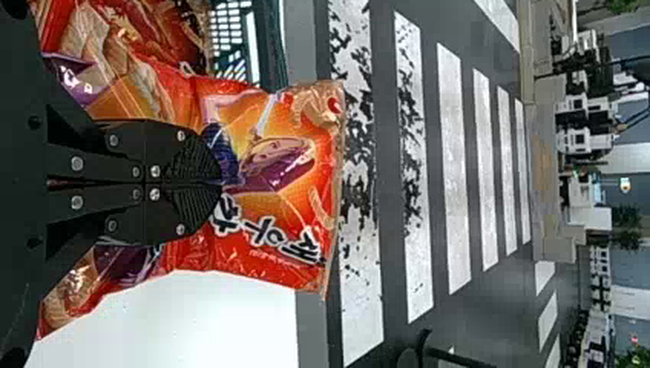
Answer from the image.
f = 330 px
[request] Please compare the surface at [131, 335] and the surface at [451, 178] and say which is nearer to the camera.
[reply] the surface at [131, 335]
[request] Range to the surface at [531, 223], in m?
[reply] about 5.39 meters
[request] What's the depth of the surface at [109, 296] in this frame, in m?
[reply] about 0.38 meters
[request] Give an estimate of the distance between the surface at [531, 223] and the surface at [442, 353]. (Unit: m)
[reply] about 3.91 meters
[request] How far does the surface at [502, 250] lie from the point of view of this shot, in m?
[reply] about 4.13 meters
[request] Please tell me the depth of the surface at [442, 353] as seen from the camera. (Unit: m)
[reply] about 2.45 meters
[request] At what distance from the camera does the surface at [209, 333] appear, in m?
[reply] about 0.46 meters
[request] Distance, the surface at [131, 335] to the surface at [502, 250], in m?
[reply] about 4.51 meters
